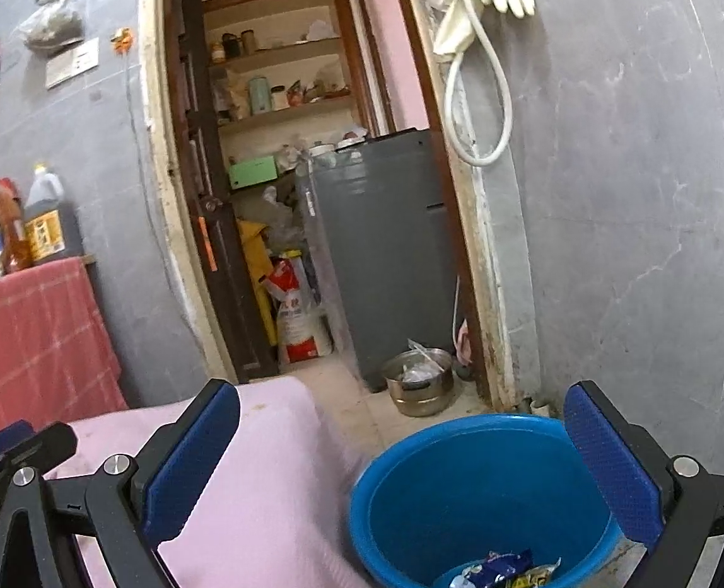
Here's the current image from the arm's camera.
dist pixel [712, 286] to pixel [521, 169] (centimeters): 56.1
distance from pixel [498, 86] to pixel [593, 377] (centimeters): 72.3
pixel [541, 242]–pixel [431, 103] distance (centimeters): 46.1
